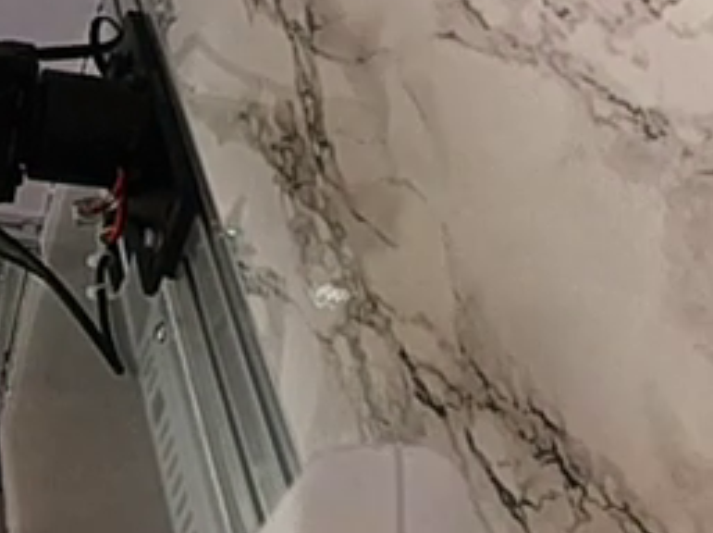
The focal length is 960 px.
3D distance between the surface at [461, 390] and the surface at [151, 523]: 27.3 cm
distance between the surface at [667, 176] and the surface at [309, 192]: 17.2 cm
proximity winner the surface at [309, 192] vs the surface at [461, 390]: the surface at [461, 390]
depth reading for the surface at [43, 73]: 48.0 cm
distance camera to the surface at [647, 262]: 19.6 cm
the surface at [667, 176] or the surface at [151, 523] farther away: the surface at [151, 523]
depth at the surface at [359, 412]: 29.8 cm
